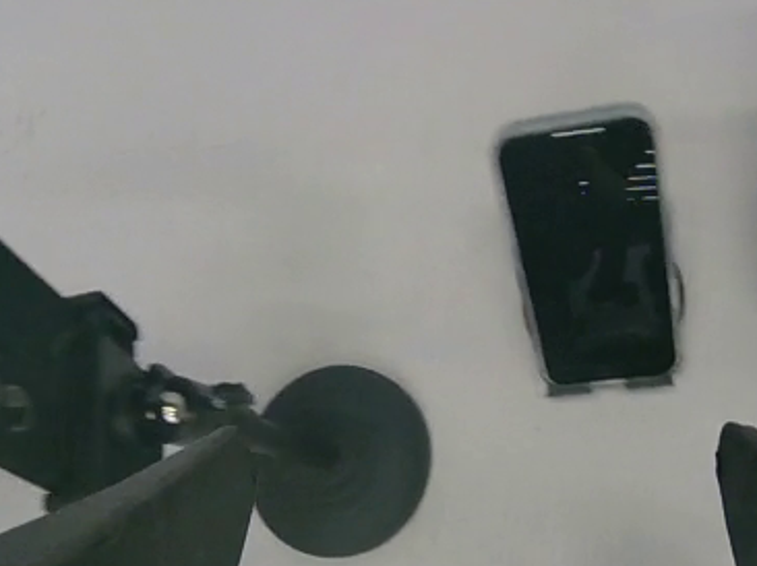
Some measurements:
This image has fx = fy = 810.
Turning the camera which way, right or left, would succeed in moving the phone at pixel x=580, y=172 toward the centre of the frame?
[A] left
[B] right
B
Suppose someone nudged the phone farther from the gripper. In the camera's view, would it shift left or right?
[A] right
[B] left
A
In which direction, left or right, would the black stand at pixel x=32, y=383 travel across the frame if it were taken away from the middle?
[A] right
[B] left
B
